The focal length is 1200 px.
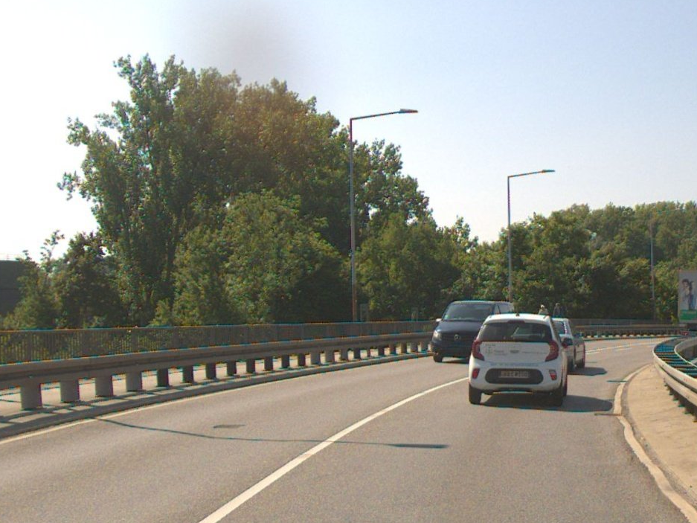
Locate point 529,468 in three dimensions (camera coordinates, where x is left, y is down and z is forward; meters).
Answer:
(-1.78, 1.94, 11.67)

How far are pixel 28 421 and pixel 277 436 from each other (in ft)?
11.0

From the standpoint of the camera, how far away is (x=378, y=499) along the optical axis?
9.69 metres

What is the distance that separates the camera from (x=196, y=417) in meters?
17.1

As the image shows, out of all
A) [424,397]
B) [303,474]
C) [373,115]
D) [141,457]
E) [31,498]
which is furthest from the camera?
[373,115]

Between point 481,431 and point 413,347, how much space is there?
90.6 ft

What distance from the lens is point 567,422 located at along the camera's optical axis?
54.3 feet

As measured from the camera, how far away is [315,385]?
80.6ft

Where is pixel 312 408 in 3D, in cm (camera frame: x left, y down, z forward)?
(54, 216, 1864)

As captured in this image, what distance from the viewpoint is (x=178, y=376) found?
84.7 ft

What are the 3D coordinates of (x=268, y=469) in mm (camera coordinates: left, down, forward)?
(752, 1892, 11507)

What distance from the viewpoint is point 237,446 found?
1352cm

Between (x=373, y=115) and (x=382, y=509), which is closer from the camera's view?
(x=382, y=509)

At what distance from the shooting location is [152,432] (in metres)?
14.9

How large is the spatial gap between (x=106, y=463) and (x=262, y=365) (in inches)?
725

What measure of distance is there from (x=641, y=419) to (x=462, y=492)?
6993 mm

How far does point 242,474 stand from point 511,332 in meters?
9.14

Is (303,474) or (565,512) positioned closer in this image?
(565,512)

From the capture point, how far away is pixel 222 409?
60.9 feet

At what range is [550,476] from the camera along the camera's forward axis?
1102 centimetres

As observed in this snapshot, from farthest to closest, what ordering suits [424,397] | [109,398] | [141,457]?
[424,397] > [109,398] > [141,457]

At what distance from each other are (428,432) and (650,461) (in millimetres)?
3712

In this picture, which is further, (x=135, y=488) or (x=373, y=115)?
(x=373, y=115)
